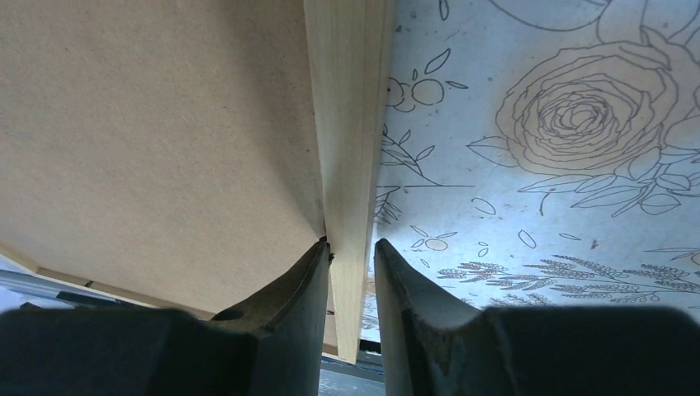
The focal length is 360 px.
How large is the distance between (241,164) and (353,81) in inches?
2.31

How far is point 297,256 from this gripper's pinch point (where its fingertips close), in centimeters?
4.1

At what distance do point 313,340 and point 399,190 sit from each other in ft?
0.191

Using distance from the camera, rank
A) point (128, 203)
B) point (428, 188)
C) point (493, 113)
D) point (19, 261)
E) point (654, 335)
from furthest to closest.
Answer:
point (19, 261), point (128, 203), point (428, 188), point (493, 113), point (654, 335)

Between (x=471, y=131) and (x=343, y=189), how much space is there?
45 mm

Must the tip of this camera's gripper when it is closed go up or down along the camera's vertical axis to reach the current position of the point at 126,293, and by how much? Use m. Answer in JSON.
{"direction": "down", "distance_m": 0.067}

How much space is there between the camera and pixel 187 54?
0.093 metres

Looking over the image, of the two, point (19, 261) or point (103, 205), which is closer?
point (103, 205)

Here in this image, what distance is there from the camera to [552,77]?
0.080 meters

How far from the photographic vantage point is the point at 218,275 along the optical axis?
0.231 meters

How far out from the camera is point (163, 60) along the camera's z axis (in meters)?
0.097

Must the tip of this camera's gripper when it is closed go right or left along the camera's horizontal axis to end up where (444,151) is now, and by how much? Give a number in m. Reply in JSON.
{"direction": "right", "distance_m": 0.028}

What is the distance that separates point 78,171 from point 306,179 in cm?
11.2

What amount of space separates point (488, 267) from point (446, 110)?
0.286 ft

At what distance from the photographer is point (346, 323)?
0.225 m

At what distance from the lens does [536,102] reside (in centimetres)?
8.6

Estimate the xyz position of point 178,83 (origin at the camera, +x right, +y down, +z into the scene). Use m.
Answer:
(-0.051, -0.034, 0.103)

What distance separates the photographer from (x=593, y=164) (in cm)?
9.7

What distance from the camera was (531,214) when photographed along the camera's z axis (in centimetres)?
12.0

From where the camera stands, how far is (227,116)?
4.30 inches

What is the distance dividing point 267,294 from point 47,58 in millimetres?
98

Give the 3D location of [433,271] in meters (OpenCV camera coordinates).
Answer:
(0.038, 0.033, 0.170)

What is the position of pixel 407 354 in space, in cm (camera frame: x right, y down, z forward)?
(0.9, 2.7, 6.3)

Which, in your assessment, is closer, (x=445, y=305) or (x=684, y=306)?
(x=445, y=305)

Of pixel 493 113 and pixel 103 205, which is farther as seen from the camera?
pixel 103 205

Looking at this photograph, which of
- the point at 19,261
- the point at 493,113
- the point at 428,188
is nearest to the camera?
the point at 493,113

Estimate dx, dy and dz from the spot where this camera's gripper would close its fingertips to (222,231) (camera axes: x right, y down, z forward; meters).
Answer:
(-0.063, -0.004, 0.025)
